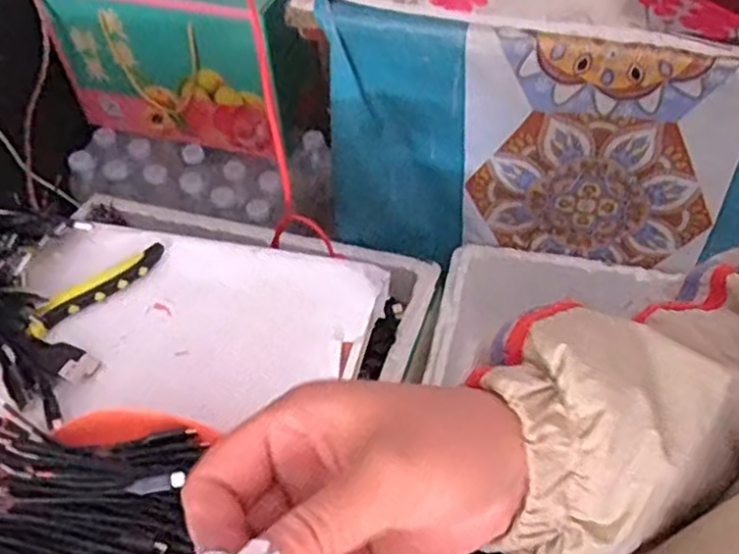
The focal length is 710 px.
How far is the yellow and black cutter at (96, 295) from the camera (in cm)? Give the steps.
Edge pixels: (29, 330), (164, 247)
Physical size across the line of sight ≈ 11.6 cm
Size in pixels = sqrt((164 - 29)^2 + (330 - 247)^2) = 158 px
Distance = focal length * physical size / size in pixels = 710 * 11.6 / 158 = 52.1 cm
